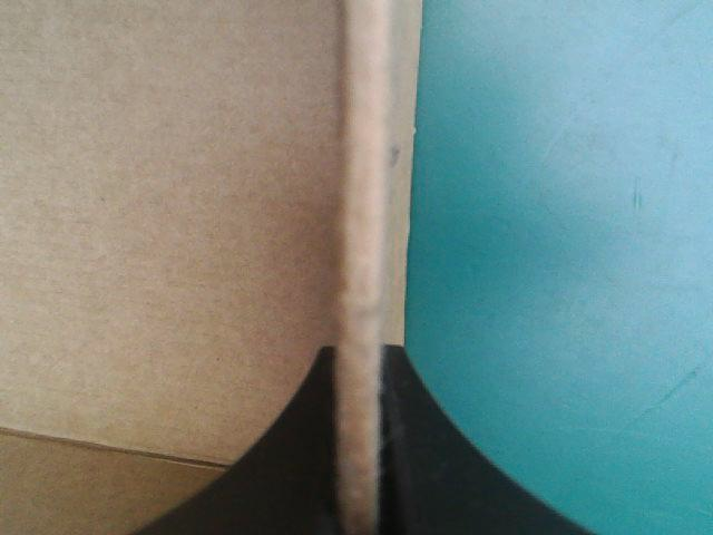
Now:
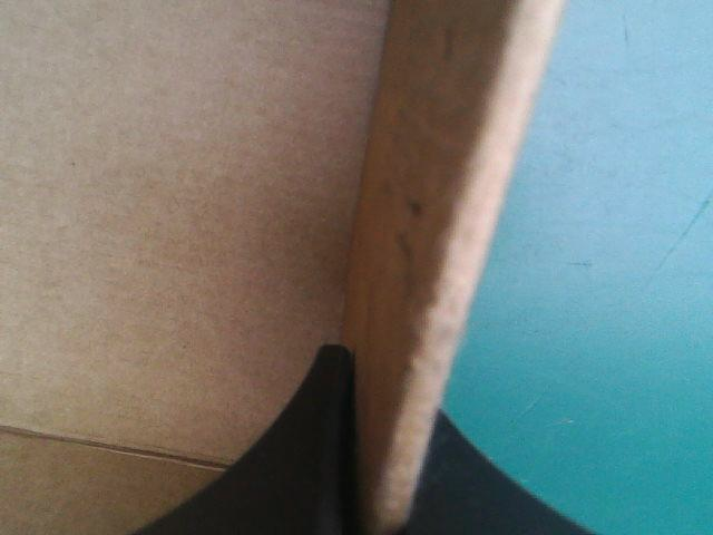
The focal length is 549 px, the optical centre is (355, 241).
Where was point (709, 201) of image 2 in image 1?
[691, 377]
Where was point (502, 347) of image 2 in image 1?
hidden
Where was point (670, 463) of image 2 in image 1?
out of view
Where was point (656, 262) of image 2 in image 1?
[626, 423]
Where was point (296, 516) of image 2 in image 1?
on the gripper
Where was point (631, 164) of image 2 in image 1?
[614, 323]
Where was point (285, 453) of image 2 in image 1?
on the gripper
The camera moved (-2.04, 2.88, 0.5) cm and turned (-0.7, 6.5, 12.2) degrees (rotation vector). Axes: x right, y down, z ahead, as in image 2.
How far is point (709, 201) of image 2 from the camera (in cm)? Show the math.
In image 1: (691, 377)
Lens distortion: small
Without the rotation = (691, 377) rotated by (0.7, -6.5, -12.2) degrees = (629, 299)
Disparity in y = 299 - 201 = 98 px
Pixels from centre = 299 - 241 = 58 px
Depth = (focal length · move down - pixels from centre · move ahead) / disparity = (549 · 2.88 - 58 · 0.5) / 98 = (1581.12 - 29) / 98 = 1552.12 / 98 = 15.8 cm
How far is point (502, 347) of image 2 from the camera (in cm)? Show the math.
In image 1: hidden, so can't triangulate
Estimated depth ≈ 17.4 cm
